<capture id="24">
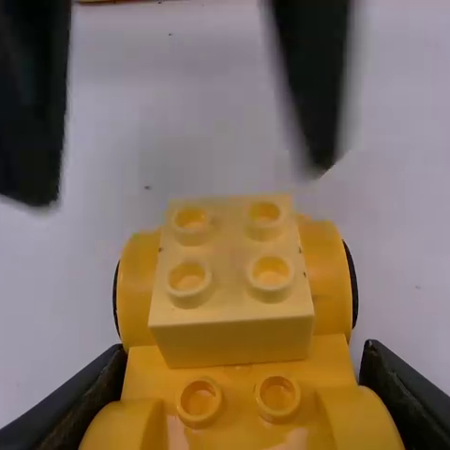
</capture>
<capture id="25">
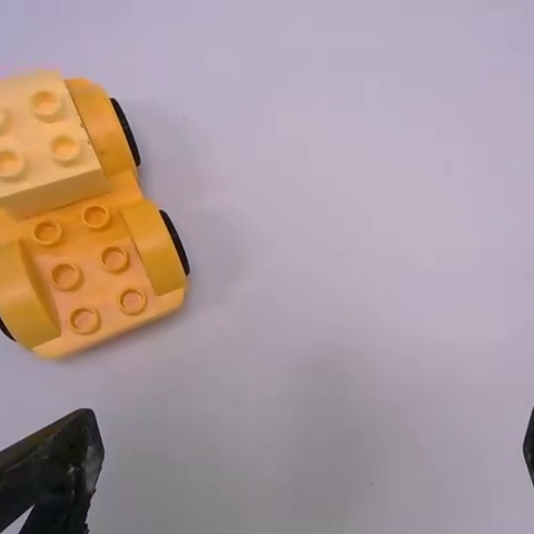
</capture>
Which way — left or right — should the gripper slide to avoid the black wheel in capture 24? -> left
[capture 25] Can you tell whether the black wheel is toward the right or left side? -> left
